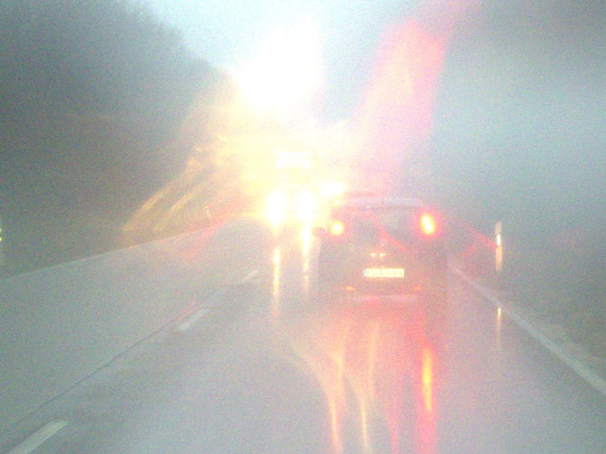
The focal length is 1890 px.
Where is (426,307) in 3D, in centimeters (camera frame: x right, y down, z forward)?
(151, 99, 2326)

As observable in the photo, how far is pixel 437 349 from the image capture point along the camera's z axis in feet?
76.3

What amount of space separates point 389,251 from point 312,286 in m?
1.03

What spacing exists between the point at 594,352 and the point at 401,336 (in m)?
5.23

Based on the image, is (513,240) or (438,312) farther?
(513,240)

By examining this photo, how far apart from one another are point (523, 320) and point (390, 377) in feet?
38.3

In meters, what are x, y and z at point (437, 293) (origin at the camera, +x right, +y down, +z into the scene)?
(1.65, 0.81, 23.27)

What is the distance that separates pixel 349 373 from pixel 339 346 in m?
0.50

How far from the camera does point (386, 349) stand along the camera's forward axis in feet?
76.3

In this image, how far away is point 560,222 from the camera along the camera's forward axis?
34.5 m

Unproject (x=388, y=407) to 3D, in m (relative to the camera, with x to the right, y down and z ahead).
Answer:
(1.06, 2.22, 23.38)

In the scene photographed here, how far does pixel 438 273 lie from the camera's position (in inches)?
917

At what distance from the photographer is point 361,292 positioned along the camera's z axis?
23299 millimetres

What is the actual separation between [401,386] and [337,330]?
1.07 meters

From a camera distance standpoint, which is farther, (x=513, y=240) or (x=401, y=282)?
(x=513, y=240)

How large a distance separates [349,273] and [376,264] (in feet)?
1.12

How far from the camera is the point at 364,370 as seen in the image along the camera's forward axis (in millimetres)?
23256

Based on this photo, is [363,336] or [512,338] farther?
[512,338]

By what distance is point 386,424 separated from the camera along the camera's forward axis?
23.2m

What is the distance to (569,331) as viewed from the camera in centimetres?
2024

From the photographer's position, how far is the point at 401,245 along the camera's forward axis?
917 inches
